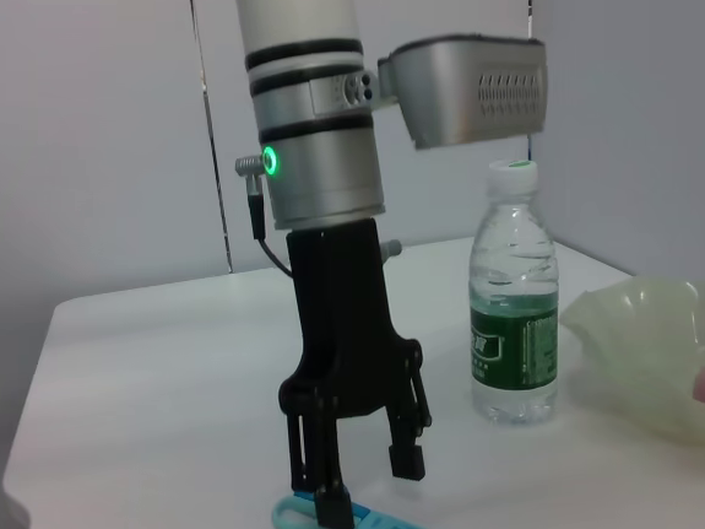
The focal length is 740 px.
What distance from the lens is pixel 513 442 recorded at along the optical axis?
49.5cm

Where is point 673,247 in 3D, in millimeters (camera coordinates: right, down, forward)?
(314, -17, 729)

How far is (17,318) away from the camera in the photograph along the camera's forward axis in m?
0.880

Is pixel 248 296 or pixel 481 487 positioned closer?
pixel 481 487

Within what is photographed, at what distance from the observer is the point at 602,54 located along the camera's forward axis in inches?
31.52

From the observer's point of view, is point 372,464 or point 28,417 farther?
point 28,417

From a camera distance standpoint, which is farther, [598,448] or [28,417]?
[28,417]

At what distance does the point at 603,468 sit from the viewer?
1.510 feet

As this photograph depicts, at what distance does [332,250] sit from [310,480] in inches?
4.57

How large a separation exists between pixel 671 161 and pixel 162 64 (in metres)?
0.547

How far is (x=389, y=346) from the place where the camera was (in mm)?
378

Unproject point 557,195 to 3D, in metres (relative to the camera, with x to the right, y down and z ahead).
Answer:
(0.258, -0.087, 0.938)

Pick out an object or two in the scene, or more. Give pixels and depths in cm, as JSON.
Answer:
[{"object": "bottle", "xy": [514, 314], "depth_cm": 48.8}, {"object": "pale green fruit plate", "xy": [647, 338], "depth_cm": 58.9}]

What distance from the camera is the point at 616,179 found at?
31.81 inches

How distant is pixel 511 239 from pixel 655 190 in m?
0.335

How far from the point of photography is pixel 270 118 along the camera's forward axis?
0.353 meters

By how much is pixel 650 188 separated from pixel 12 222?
689 millimetres

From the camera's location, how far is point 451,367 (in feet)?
2.010
